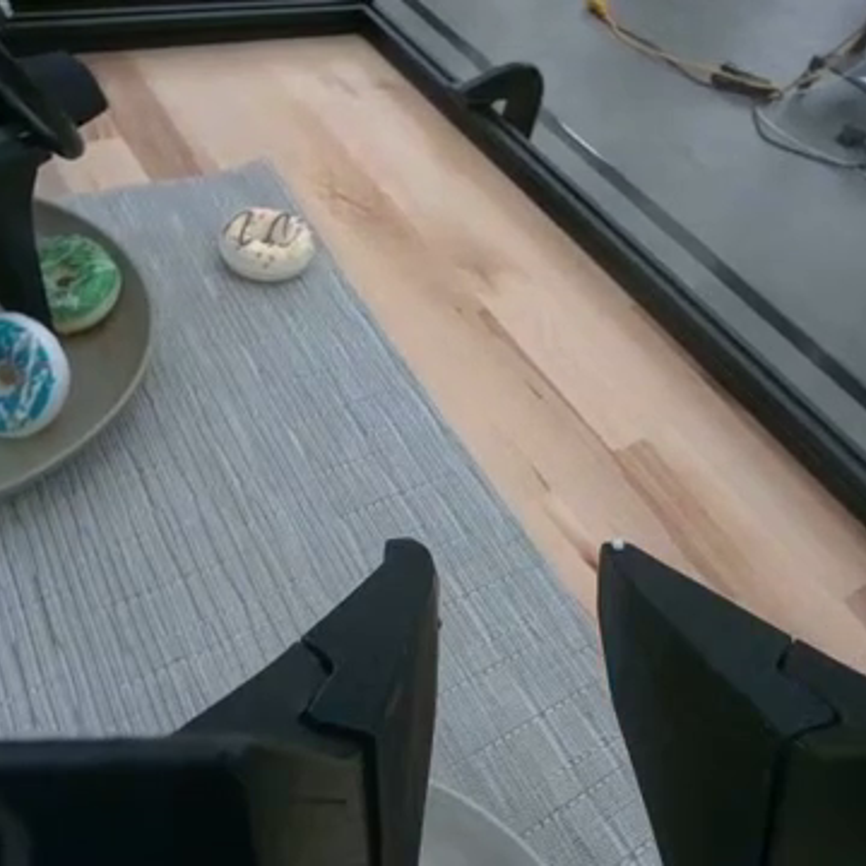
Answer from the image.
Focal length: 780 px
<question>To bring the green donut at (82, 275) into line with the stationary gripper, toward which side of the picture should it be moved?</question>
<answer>Right</answer>
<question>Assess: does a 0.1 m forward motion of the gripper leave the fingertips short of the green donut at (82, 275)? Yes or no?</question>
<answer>Yes</answer>
